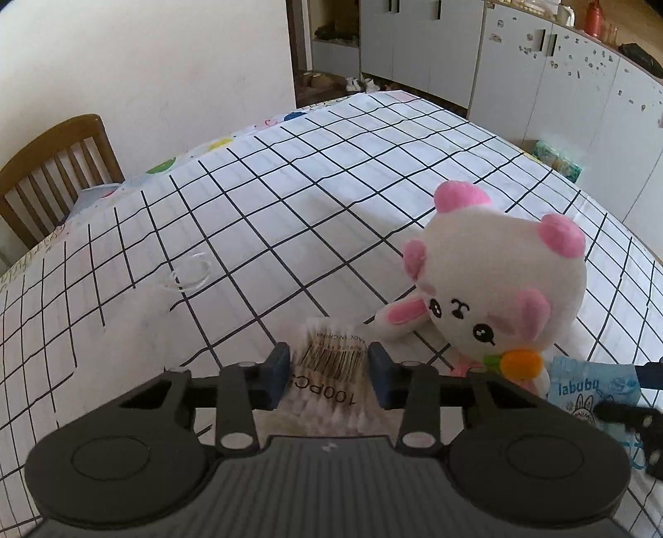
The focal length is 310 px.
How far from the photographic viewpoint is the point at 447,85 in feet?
5.515

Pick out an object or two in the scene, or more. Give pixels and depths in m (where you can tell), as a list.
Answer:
- clear ring [189, 275]
- tablecloth [290, 186]: 0.290 m

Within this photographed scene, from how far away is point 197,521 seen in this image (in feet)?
0.117

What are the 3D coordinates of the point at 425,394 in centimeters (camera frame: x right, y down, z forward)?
(2.7, 3.3, 8.0)

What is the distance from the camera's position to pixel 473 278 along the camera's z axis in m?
0.145

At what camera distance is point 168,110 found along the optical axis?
0.816 meters

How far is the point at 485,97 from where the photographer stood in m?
1.522

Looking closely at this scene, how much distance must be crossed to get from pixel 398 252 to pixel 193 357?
168mm

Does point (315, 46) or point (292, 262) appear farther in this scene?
point (315, 46)

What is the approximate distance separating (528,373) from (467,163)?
259mm

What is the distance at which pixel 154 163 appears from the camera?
0.902 metres

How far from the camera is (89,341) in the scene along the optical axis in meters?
0.193

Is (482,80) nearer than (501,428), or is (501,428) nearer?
(501,428)

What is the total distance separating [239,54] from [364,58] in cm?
164.1

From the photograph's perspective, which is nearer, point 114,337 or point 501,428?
point 501,428

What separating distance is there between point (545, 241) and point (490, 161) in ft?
0.807

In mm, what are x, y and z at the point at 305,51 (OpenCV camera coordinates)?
(-221, -2082, 2330)

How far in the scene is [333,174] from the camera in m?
0.299
